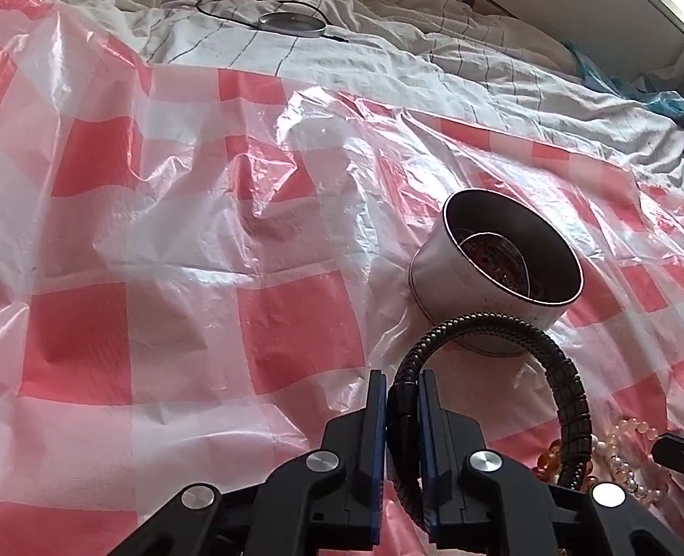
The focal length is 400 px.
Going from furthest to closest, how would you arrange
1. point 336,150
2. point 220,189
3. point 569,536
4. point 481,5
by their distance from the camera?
point 481,5, point 336,150, point 220,189, point 569,536

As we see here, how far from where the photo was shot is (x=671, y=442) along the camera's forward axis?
17.0cm

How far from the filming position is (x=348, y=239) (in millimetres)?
227

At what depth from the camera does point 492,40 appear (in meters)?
0.739

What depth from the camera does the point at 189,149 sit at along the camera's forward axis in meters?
0.229

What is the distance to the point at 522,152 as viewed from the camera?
1.309 ft

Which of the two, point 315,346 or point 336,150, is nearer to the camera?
point 315,346

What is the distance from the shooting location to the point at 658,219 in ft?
1.434

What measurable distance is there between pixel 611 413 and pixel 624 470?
0.042 metres

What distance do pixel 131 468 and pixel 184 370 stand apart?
0.165ft

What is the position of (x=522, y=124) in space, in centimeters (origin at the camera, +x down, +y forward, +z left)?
(-21.1, 48.0, -23.9)

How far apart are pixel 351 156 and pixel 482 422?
0.195 metres

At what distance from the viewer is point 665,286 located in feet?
1.033

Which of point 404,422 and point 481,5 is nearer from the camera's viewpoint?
point 404,422

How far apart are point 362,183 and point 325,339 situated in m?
0.120

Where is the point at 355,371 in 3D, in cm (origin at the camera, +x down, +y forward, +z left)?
(4.2, 17.9, -0.6)

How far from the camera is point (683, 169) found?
2.280 ft

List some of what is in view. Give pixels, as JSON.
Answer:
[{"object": "black cable", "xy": [226, 18]}, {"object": "black braided bracelet", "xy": [562, 379]}]
